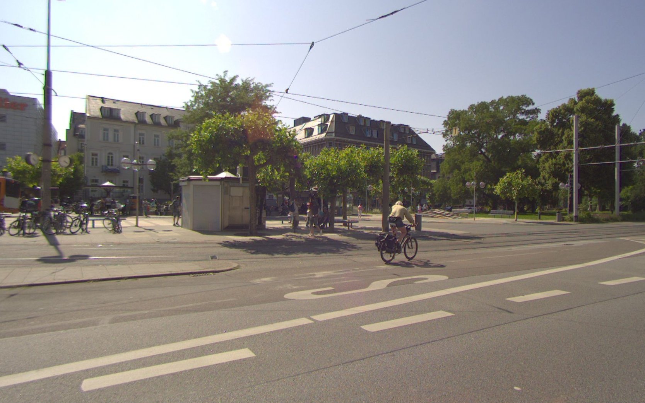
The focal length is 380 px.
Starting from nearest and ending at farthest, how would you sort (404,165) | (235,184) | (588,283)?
(588,283)
(235,184)
(404,165)

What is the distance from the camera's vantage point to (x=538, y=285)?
24.3 feet

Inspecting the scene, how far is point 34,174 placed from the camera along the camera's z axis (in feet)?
72.5

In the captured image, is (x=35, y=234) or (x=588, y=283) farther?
(x=35, y=234)

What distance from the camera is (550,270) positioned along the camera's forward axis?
362 inches

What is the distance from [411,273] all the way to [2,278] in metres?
8.81

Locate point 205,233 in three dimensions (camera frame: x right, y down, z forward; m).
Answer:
(-5.75, 1.48, 18.67)

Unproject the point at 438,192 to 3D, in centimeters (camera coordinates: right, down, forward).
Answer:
(2115, -165, 6965)

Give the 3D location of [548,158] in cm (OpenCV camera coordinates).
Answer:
(2786, -509, 4727)

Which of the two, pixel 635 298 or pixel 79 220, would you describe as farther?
pixel 79 220

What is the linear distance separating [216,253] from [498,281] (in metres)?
8.73

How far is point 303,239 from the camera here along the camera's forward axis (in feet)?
55.4

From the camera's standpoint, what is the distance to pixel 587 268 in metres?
9.47

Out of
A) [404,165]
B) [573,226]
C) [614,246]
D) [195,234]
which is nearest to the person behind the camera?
[614,246]

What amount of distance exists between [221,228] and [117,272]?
1112 cm

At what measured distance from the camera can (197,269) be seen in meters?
9.28

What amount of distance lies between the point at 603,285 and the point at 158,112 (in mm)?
73360

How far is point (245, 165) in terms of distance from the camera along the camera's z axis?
1834cm

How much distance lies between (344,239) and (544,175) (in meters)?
41.4

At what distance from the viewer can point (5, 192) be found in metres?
31.3

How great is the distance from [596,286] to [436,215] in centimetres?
3696

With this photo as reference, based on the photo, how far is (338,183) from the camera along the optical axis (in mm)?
20593

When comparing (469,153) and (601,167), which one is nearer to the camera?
(601,167)
